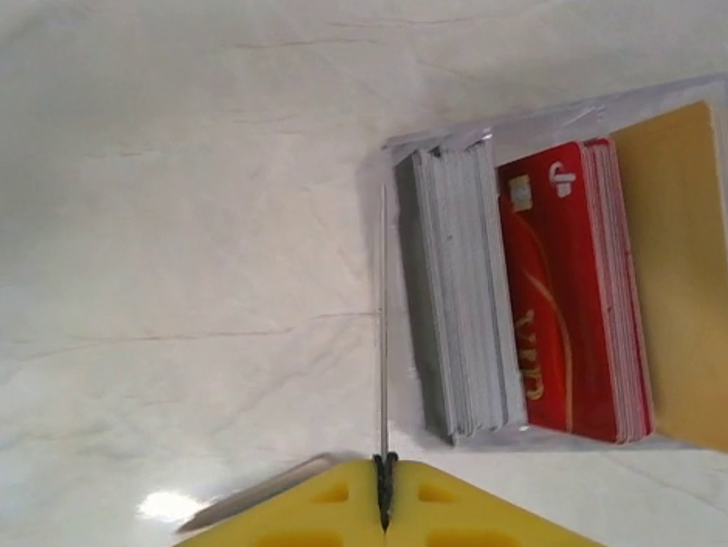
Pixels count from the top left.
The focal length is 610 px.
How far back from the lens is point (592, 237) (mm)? Point (592, 237) sits about 169 mm away.
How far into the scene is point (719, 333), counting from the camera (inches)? Looks like 6.1 in.
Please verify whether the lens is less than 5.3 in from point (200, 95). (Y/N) N
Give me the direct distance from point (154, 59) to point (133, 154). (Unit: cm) About 4.1 cm.
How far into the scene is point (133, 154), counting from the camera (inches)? About 10.4 in from the camera.
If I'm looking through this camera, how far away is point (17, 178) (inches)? Roughly 10.8 in from the viewpoint.
